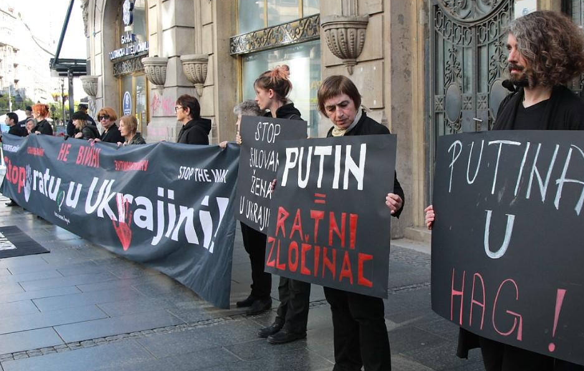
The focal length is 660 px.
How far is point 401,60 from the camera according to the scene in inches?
318

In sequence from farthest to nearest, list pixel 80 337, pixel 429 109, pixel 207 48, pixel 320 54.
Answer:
pixel 207 48
pixel 320 54
pixel 429 109
pixel 80 337

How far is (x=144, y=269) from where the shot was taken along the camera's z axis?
695 cm

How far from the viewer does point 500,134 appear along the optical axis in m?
2.58

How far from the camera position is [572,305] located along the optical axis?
2.33 m

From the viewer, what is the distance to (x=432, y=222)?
2.97m

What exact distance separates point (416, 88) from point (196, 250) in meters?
3.80

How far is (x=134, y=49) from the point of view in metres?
16.5

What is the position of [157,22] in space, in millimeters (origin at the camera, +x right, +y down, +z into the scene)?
(-2949, -3563, 14310)

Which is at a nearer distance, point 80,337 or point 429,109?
point 80,337

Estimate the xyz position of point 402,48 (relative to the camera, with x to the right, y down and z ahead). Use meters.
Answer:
(1.37, -1.69, 8.08)

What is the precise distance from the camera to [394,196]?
3238mm

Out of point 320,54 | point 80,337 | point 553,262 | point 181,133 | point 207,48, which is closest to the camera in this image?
point 553,262

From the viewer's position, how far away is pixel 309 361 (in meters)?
4.26

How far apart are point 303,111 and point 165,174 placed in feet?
15.0

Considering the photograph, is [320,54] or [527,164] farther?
[320,54]

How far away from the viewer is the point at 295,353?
4404 millimetres

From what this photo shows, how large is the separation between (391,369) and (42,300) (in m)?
3.30

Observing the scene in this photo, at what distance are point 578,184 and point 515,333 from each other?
61 centimetres

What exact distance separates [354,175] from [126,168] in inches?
167

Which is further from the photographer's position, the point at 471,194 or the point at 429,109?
the point at 429,109

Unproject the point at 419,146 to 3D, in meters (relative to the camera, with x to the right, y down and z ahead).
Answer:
(1.58, -0.49, 8.17)

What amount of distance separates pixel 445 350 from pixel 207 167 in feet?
8.07
